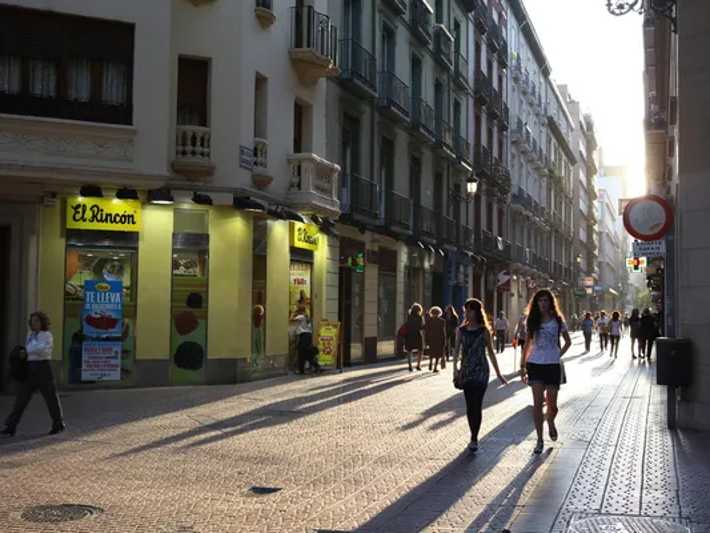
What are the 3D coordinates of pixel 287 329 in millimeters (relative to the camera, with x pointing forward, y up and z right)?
(21672, -1452, -1559)

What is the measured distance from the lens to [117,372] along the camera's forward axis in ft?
58.9

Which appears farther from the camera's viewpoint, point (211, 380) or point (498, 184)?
point (498, 184)

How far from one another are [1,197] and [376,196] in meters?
12.3

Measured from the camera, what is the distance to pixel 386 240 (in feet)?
94.8

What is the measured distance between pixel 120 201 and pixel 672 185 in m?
20.2

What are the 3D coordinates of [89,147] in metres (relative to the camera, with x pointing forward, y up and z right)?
(16.83, 2.13, -4.73)

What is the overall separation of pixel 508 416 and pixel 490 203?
3158 centimetres

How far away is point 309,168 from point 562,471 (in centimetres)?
1309

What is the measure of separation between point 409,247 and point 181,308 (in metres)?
13.8

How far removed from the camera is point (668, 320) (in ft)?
78.9

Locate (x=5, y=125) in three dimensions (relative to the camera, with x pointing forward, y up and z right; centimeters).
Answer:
(1619, 242, -600)

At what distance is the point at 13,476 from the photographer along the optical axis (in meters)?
8.78

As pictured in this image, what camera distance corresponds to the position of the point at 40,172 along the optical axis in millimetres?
16131

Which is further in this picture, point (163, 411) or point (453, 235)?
point (453, 235)

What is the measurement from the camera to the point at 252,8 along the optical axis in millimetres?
19510

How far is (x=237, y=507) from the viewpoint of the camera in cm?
755

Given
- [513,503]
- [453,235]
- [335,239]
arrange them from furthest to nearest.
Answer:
1. [453,235]
2. [335,239]
3. [513,503]

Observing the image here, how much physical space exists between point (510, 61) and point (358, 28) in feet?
84.7

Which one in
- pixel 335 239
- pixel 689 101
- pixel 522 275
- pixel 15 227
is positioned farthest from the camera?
pixel 522 275

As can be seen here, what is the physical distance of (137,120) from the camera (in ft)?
56.6

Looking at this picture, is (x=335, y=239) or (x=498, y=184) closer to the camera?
(x=335, y=239)

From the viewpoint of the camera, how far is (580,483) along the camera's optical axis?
27.8 ft
